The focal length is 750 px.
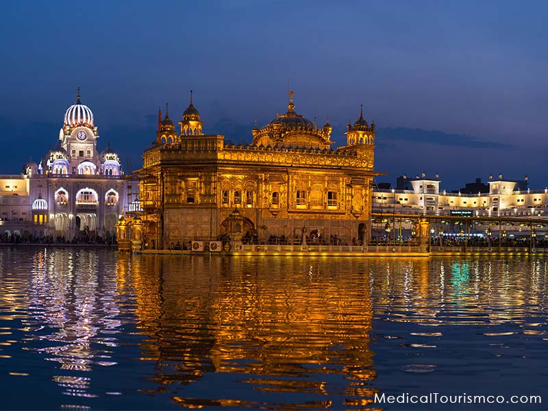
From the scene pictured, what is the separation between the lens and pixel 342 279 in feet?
95.2

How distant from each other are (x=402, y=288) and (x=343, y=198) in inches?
1644

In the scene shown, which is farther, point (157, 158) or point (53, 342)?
point (157, 158)

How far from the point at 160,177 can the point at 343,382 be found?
5343 cm

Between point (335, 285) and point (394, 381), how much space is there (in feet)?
51.9

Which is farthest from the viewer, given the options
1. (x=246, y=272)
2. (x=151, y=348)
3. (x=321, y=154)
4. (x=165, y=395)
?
(x=321, y=154)

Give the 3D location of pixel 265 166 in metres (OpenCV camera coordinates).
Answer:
(-0.72, -3.30, 63.25)

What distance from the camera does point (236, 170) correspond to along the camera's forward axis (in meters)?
62.2

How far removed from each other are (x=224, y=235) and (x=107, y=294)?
131 feet

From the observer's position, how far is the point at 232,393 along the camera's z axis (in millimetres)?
8984

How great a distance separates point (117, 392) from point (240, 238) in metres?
48.2

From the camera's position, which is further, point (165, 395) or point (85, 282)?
point (85, 282)

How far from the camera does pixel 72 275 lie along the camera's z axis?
29578mm

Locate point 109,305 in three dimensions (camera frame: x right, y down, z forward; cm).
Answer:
(-391, 239, 1800)

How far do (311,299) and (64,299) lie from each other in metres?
6.43

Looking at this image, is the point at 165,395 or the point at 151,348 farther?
the point at 151,348

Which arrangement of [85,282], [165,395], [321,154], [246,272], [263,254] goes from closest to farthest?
[165,395], [85,282], [246,272], [263,254], [321,154]

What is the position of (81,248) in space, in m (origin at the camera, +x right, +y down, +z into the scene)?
(-18.48, 4.17, 72.38)

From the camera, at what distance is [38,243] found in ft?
257

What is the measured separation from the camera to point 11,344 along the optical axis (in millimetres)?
12281

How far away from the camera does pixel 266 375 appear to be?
9977 millimetres

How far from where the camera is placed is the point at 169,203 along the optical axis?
2393 inches

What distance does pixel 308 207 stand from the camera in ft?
213
